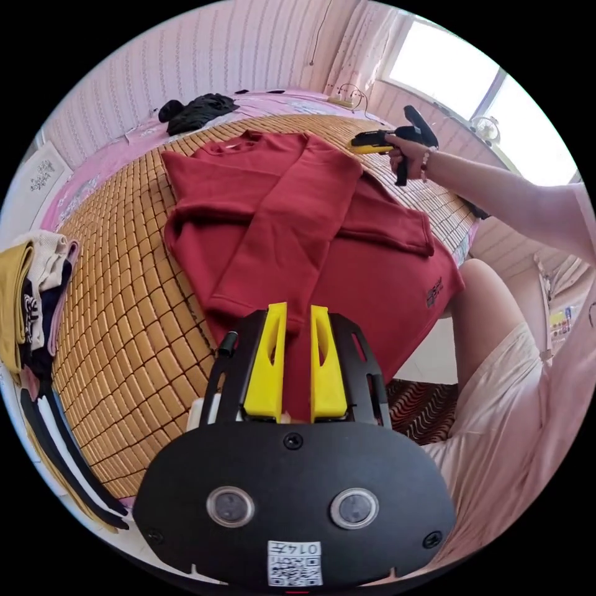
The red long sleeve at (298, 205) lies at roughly 24.8 centimeters from the camera.
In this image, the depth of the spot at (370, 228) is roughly 25.7 centimeters.
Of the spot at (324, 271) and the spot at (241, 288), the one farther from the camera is the spot at (324, 271).
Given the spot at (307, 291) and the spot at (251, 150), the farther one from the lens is the spot at (251, 150).
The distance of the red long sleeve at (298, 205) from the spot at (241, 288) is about 15.8 centimeters.
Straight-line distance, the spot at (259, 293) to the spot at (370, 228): 20.4 centimeters.
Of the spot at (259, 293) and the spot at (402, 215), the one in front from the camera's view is the spot at (259, 293).
